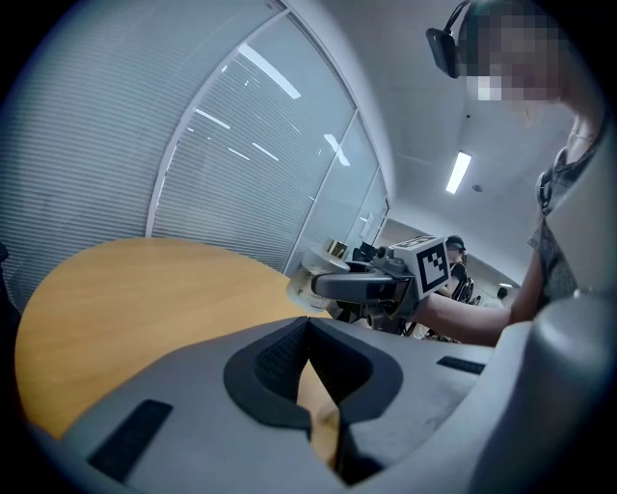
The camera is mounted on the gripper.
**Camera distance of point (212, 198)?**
I'd estimate 27.4 in.

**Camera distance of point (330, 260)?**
I'd estimate 6.9 in.

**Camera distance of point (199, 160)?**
I'd estimate 21.9 in.

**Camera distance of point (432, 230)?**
I'd estimate 120.2 in.

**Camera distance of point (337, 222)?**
I'd estimate 70.5 in.

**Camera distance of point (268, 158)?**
I'd estimate 32.2 in.

